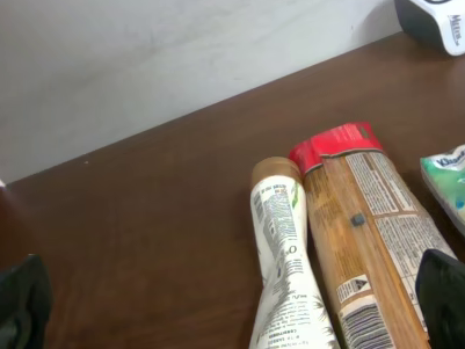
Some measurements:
- Where is the cream tube at <292, 319> vertically relative to where my hand is pointing, in the wrist camera image in centimeters? Return JSON. Use signs: + is up.
- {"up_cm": -11.9}
- How far must the arm move sideways so the gripper is aligned with the cream tube at <292, 319> in centimeters? Return JSON. Use signs: + is right.
- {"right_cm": 3.4}
- How far forward along the tool axis does the cream tube at <292, 319> sit relative to the gripper's fingertips in centimeters? Return JSON.
- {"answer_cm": 8.1}
